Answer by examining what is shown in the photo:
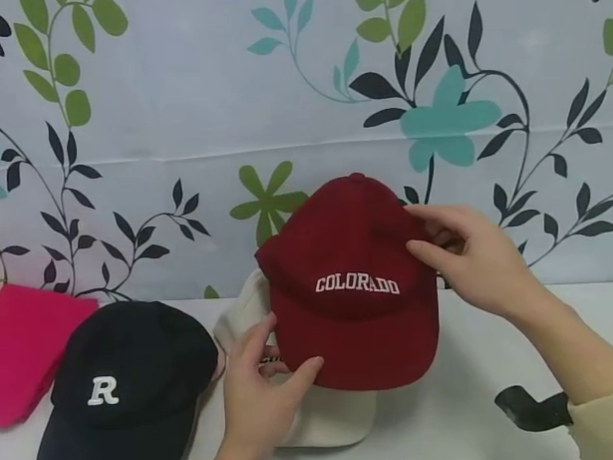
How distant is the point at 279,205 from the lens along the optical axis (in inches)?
23.92

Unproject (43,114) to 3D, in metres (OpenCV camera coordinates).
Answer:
(-0.292, -0.143, 0.510)

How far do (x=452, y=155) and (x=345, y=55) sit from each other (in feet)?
0.603

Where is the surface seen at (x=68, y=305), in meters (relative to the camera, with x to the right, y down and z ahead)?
(-0.348, 0.122, 0.657)

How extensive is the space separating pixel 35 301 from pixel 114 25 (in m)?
0.439

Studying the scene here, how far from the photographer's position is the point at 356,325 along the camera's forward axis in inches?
17.91

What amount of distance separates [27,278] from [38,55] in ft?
1.171

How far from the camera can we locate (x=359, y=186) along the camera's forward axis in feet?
1.590

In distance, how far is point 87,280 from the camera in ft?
2.183

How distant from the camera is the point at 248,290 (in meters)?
0.569

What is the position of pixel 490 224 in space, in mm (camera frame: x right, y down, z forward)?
(151, -4, 427)

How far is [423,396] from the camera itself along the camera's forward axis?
0.550 metres

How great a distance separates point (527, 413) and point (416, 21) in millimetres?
408

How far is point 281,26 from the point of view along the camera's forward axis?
494mm

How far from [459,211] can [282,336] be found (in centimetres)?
20.8

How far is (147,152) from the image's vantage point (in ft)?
1.822

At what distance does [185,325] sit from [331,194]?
0.812 ft

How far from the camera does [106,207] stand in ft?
1.928
